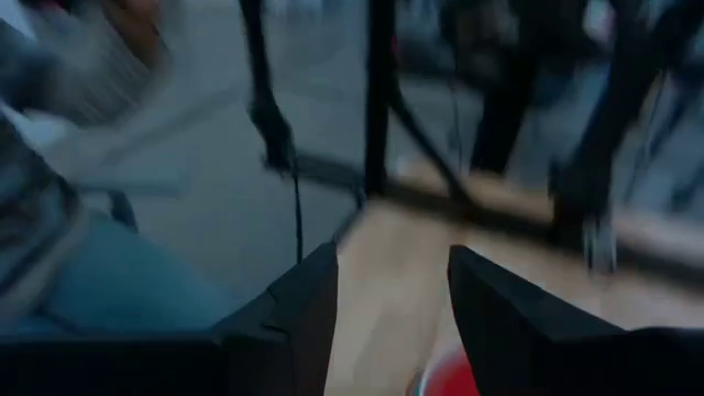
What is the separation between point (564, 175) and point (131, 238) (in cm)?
81.1

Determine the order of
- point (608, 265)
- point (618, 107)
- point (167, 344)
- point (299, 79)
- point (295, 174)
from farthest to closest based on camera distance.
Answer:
point (299, 79), point (295, 174), point (608, 265), point (618, 107), point (167, 344)

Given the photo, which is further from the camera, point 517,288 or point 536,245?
point 536,245

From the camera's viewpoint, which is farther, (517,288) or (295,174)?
(295,174)

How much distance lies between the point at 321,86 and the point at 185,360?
120.99 inches

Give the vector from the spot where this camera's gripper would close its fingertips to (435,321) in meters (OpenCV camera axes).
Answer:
(0.106, 0.158, 0.409)

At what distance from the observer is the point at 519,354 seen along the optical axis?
0.07 metres

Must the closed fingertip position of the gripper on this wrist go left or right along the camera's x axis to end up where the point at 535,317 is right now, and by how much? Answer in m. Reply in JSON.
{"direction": "right", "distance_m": 0.022}

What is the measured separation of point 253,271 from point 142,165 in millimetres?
1139

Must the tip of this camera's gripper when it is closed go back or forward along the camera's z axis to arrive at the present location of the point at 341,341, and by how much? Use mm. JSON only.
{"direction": "forward", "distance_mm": 384}

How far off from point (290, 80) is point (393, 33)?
8.738 ft

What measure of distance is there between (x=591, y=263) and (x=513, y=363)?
2.160 ft

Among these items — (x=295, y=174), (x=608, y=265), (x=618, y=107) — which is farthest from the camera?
(x=295, y=174)

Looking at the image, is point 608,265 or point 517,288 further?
point 608,265

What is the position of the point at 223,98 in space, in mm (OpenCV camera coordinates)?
(-1037, -808, 2831)

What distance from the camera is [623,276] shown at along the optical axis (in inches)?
23.07

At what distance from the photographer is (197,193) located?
187.8cm

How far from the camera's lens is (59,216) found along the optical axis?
0.62 meters

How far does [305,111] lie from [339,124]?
1.042 feet

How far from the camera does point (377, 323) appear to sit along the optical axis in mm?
515

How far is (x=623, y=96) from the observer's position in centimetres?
46.4

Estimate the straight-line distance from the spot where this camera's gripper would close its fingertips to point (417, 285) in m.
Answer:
0.48

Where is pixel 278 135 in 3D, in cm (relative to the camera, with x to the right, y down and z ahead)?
(-16.5, -14.0, 77.9)

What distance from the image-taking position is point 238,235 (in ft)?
5.34

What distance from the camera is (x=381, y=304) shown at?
542 millimetres

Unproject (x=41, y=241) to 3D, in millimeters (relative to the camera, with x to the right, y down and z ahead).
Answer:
(-529, 70, 597)

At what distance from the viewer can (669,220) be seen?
683 mm
